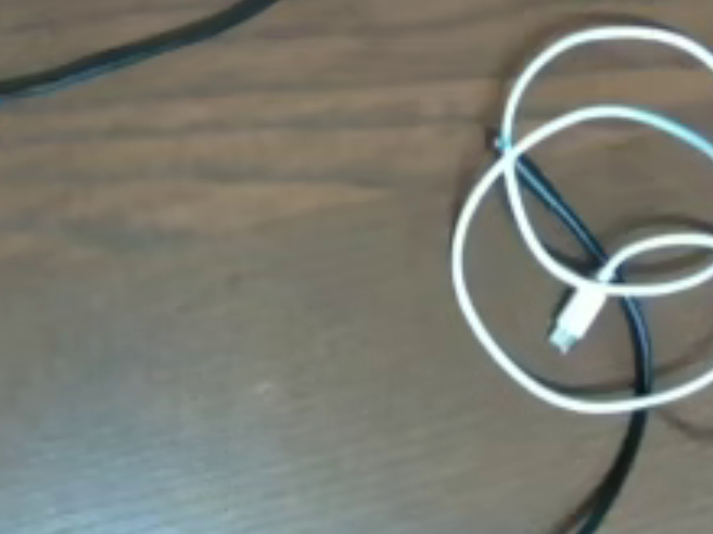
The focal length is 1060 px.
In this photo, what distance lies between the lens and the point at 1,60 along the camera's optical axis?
324 millimetres

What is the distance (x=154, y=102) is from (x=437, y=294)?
114 millimetres

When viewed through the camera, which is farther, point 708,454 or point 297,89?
point 708,454

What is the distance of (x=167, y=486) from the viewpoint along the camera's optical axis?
0.335 metres

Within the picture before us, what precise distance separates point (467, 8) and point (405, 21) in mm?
23

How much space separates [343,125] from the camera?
13.96 inches

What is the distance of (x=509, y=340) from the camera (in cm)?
37.0

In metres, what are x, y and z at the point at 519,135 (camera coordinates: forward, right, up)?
(0.373, 0.055, 0.046)

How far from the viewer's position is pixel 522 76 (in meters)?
0.370

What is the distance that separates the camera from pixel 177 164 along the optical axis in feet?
1.110

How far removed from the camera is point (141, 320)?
0.334 m

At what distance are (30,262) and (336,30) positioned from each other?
0.414 feet

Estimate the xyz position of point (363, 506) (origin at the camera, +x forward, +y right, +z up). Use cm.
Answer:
(35.3, 0.1, -7.9)

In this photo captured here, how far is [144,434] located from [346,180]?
0.348 feet

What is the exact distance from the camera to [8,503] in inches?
12.62

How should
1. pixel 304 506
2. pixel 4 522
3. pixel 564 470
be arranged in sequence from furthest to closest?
pixel 564 470, pixel 304 506, pixel 4 522

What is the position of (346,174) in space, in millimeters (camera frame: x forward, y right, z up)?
(354, -4, 31)

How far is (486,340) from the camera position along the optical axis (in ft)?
1.200

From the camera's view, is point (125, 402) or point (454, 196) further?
point (454, 196)

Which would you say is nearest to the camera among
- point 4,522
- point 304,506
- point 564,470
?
point 4,522

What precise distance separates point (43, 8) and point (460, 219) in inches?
6.04

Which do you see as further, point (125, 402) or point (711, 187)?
point (711, 187)

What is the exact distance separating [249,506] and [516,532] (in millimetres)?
94
